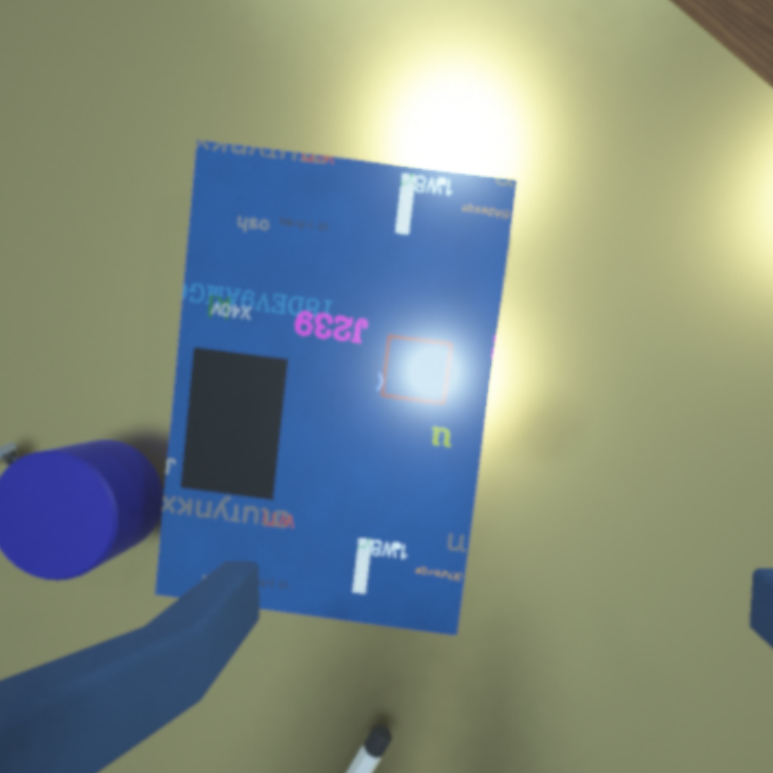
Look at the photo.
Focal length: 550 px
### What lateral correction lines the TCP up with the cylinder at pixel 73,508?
15.2 cm left

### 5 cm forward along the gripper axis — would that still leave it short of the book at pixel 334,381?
Yep

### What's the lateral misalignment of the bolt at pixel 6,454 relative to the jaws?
19.8 cm left

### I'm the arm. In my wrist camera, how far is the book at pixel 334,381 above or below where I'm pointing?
3.4 cm up

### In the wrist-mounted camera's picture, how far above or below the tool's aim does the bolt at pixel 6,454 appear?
0.2 cm up

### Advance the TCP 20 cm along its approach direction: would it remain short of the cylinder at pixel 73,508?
Nope

